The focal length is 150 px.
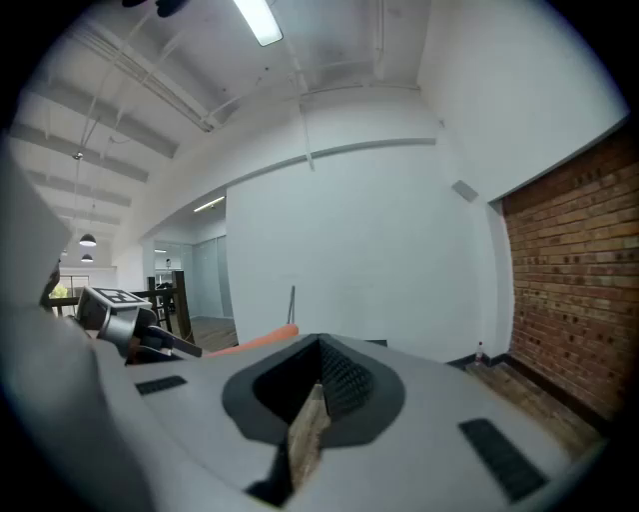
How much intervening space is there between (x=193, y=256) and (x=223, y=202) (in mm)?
2211

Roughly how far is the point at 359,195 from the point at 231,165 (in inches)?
61.54

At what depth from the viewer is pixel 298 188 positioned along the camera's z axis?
1.334m

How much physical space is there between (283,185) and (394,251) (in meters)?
1.185

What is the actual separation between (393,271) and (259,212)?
4.427 ft

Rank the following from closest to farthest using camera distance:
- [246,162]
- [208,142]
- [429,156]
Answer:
[429,156]
[246,162]
[208,142]

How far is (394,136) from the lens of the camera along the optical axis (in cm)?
110.1

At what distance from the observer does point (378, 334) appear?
1093mm

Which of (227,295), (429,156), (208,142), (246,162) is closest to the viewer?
(429,156)

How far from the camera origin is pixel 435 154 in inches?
41.57

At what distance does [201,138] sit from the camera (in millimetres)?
1773

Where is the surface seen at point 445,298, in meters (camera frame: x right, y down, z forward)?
(1.009, 0.334, 0.987)

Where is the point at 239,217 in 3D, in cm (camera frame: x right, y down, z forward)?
(-87.2, -42.4, 147.8)

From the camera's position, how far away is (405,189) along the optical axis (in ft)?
3.660

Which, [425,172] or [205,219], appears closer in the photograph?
[425,172]

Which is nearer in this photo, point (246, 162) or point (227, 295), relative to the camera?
point (246, 162)

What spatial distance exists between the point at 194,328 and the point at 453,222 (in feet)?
16.553

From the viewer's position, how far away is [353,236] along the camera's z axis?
119.5 centimetres

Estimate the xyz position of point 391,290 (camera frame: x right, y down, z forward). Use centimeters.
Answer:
(55.8, 26.2, 109.9)

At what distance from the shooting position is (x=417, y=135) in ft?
3.440

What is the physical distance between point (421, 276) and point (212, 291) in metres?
4.927

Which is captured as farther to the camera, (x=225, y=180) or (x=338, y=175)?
(x=225, y=180)

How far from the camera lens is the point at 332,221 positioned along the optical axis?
1242 millimetres
